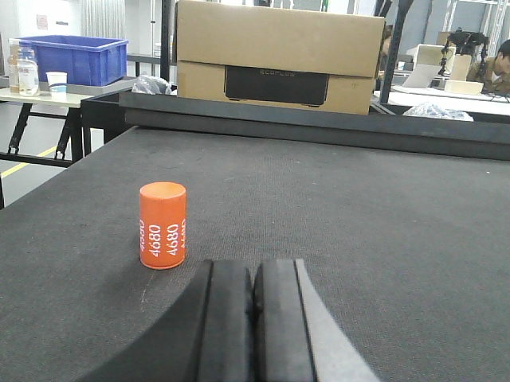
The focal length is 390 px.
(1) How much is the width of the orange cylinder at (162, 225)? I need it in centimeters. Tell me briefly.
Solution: The orange cylinder at (162, 225) is approximately 4.4 cm in width.
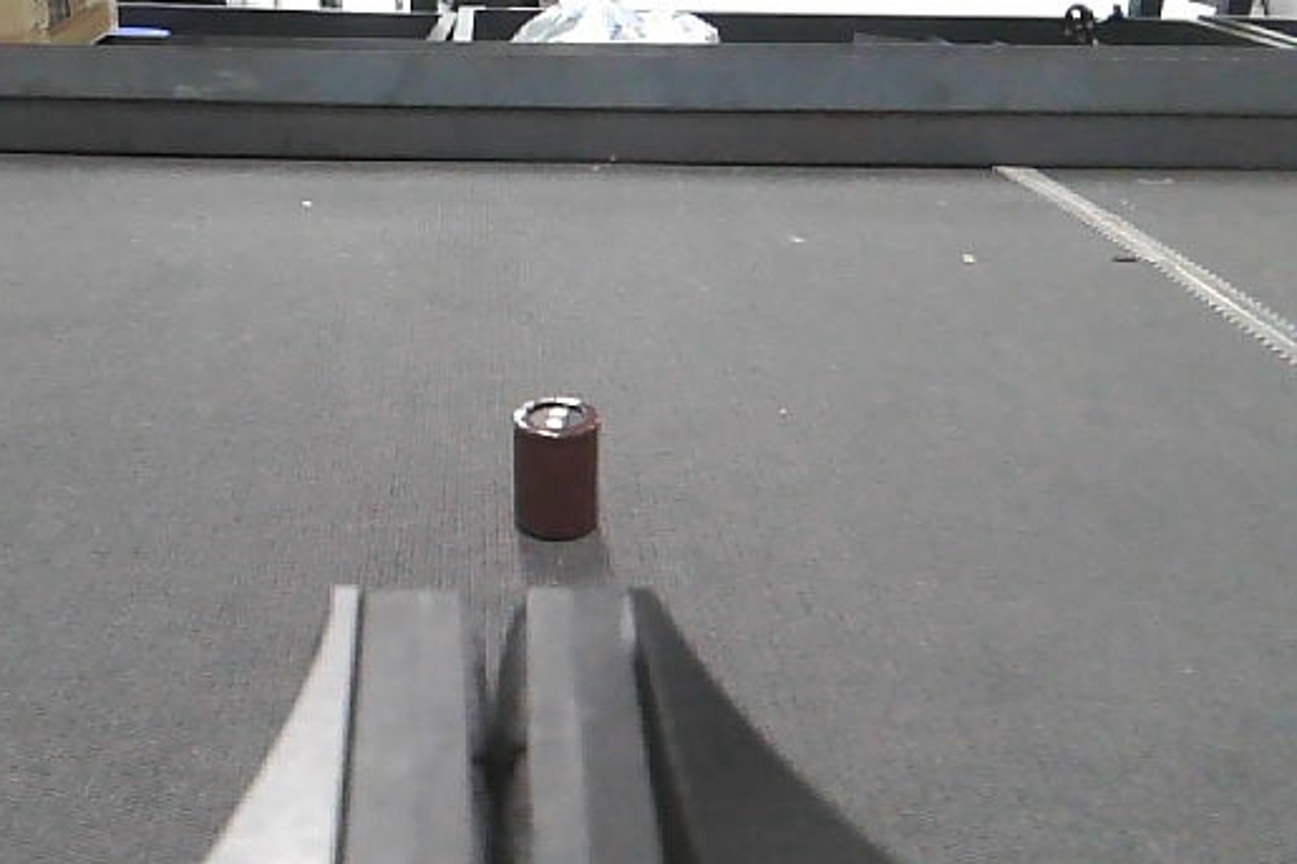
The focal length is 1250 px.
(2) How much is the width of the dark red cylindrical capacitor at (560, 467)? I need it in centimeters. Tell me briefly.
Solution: The dark red cylindrical capacitor at (560, 467) is approximately 2.8 cm in width.
